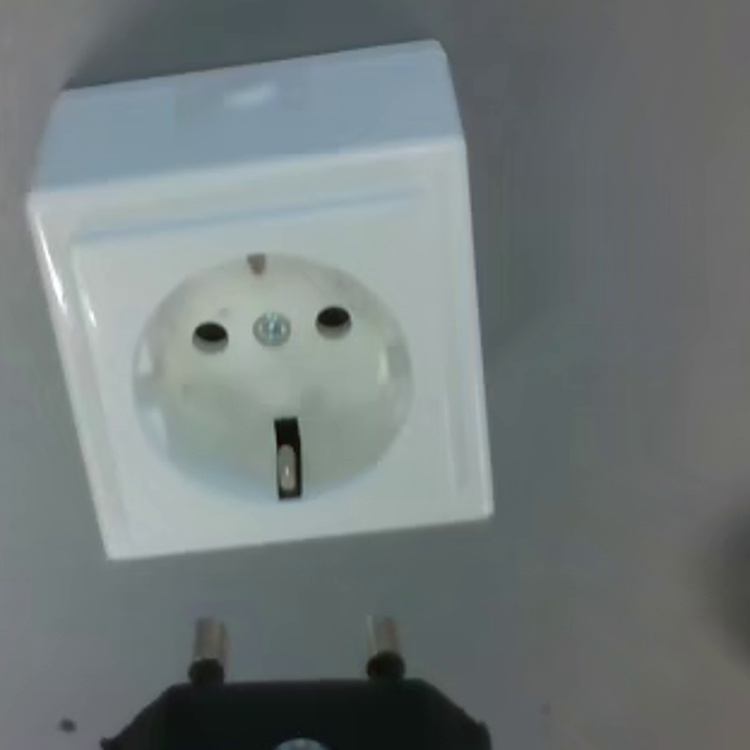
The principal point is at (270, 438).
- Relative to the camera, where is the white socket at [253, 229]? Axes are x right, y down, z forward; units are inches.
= (-0.1, -1.1, 7.8)
